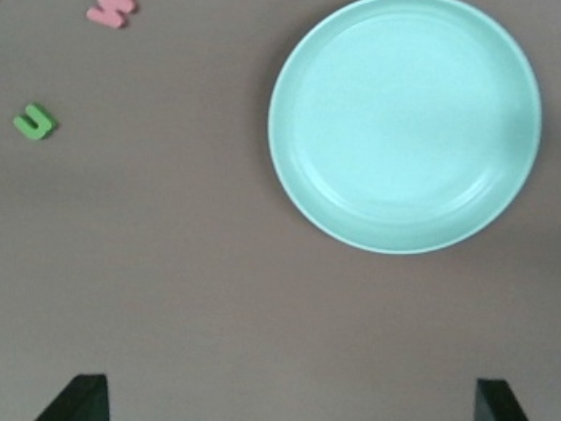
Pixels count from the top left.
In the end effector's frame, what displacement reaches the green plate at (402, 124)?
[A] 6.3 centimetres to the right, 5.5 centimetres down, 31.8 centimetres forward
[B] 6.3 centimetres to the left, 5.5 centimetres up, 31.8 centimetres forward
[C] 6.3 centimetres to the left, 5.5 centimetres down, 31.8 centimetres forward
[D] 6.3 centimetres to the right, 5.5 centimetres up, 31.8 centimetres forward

[D]

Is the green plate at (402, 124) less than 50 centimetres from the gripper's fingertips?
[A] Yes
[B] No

[A]

